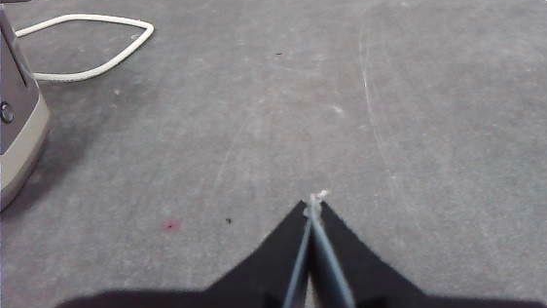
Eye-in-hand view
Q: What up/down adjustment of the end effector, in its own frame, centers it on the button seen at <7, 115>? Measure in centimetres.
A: Move the gripper 2.5 cm down.
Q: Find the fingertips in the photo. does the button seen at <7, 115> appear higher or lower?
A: The button seen at <7, 115> is higher in the photo.
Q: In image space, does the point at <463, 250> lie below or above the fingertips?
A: In the camera image, the point at <463, 250> is below the fingertips.
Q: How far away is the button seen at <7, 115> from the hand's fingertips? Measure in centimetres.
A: It measures 25.3 cm.
